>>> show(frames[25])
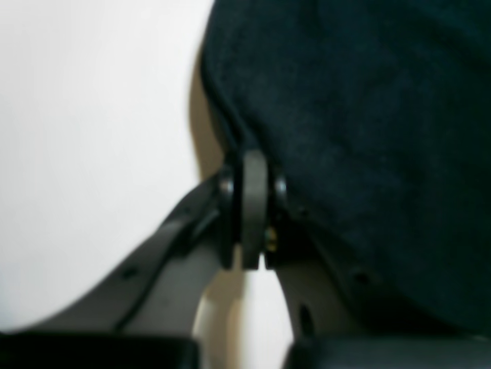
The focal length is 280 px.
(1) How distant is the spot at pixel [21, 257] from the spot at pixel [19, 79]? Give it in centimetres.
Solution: approximately 7.1 cm
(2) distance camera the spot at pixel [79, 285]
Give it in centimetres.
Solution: approximately 11.3 cm
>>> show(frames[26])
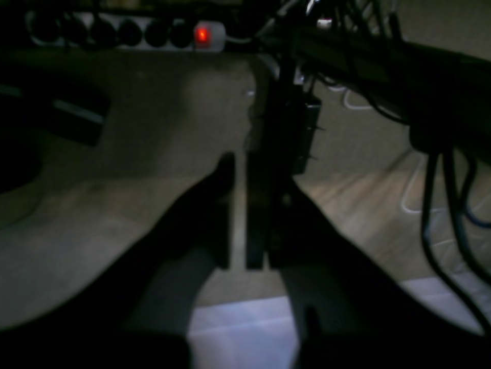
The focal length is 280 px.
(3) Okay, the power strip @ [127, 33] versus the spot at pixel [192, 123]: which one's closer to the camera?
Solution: the power strip @ [127, 33]
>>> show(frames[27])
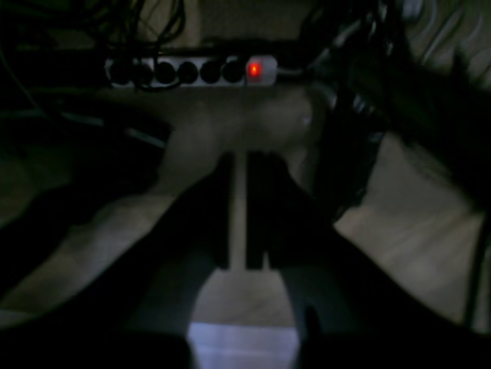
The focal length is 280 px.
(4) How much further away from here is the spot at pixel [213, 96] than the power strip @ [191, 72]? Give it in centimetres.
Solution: approximately 13.9 cm
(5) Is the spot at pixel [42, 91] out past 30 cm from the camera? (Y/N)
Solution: Y
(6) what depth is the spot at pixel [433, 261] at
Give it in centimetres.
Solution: approximately 86.5 cm
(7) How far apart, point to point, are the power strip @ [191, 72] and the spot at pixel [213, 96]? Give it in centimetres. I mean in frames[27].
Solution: approximately 14.1 cm
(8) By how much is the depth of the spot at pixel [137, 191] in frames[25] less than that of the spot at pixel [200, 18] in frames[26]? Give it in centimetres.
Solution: 32.1 cm
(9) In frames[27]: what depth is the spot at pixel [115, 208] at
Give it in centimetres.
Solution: approximately 79.3 cm
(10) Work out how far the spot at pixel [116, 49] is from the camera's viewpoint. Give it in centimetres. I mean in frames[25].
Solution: approximately 11.3 cm
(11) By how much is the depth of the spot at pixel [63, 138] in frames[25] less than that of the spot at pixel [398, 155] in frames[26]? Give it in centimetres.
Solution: 75.4 cm
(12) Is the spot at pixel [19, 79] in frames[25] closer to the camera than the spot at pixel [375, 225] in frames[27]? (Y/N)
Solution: Y
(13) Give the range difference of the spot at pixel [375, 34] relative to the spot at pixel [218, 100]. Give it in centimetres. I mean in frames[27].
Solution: approximately -16.8 cm
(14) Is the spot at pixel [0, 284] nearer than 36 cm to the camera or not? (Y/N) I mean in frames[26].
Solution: N
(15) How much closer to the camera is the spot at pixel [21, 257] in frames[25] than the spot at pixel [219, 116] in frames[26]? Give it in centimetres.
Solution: 55.6 cm
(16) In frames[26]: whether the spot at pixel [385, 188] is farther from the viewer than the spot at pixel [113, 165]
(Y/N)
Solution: Y
